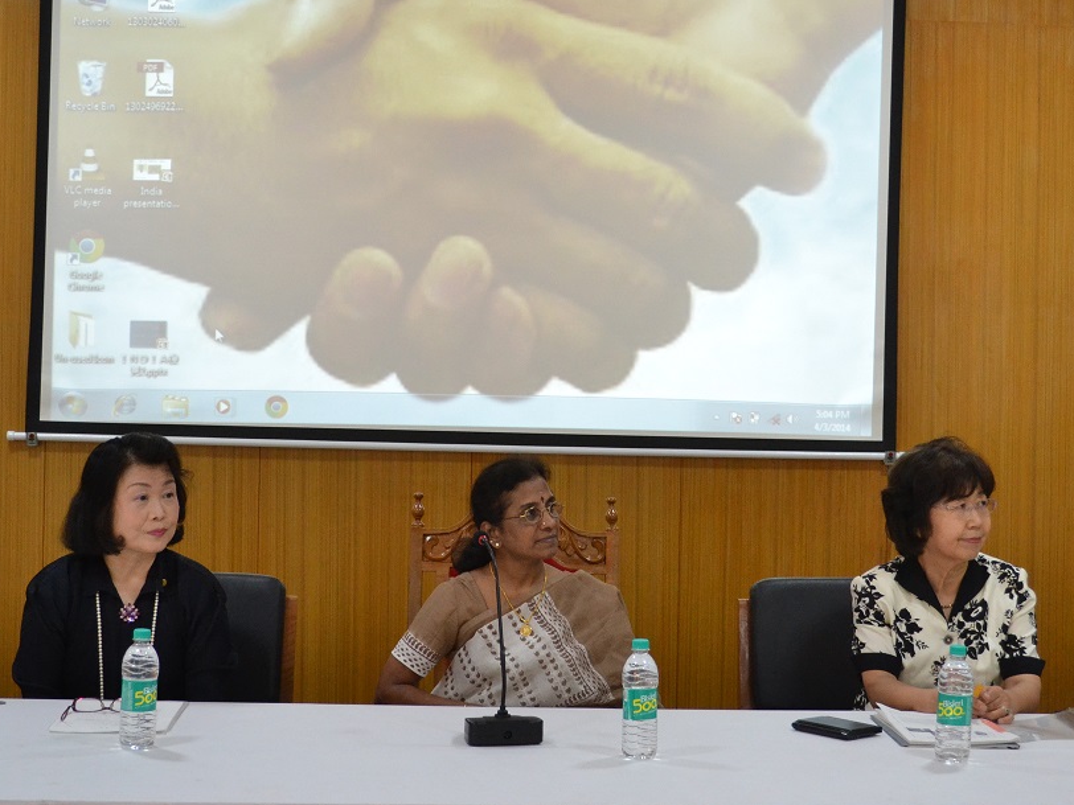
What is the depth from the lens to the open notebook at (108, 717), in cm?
232.2
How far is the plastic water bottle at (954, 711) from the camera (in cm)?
221.5
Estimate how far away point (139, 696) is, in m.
2.201
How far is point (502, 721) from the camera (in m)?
2.264
